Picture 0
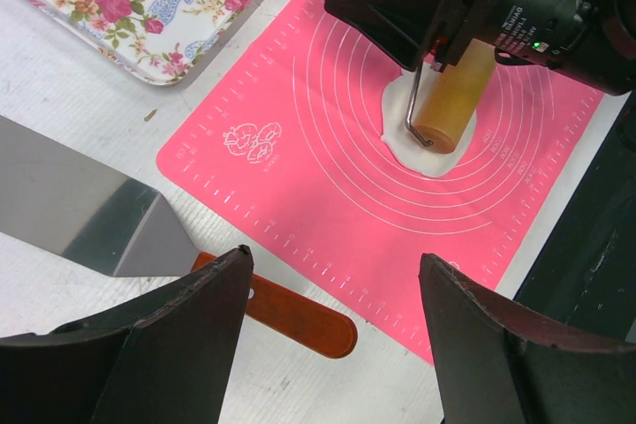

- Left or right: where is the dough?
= right
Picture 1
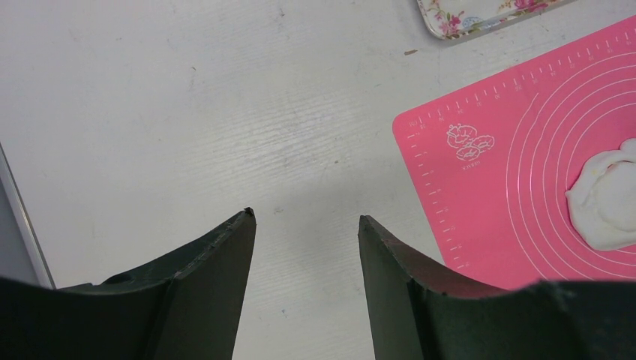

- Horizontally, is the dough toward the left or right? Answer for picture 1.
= right
